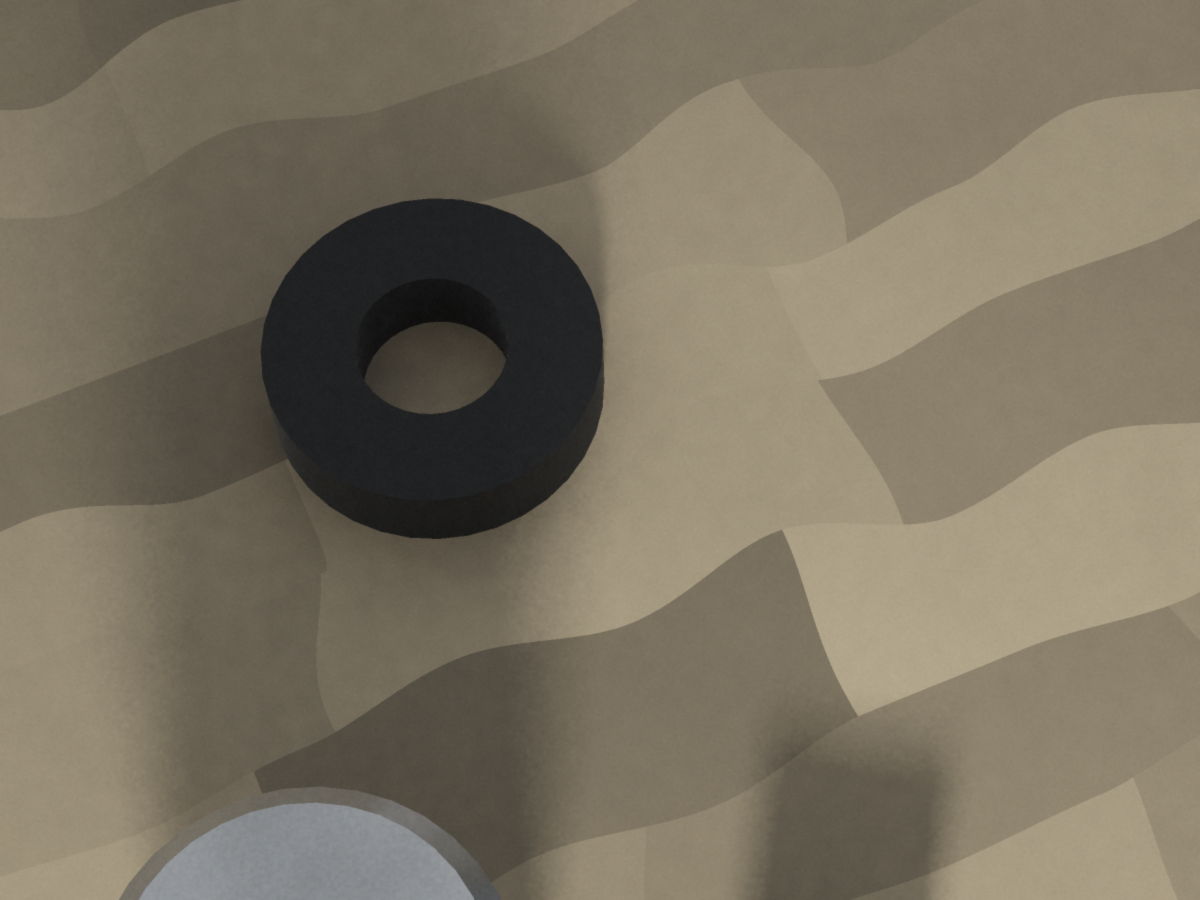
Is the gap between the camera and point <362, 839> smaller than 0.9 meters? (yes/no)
yes
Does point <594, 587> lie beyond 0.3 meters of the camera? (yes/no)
yes
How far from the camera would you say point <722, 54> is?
~0.645 meters
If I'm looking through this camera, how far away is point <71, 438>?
~0.605 meters
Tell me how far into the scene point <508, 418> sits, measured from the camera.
~0.584 meters
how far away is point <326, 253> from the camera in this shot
~0.602 meters
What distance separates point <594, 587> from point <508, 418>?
~0.039 meters
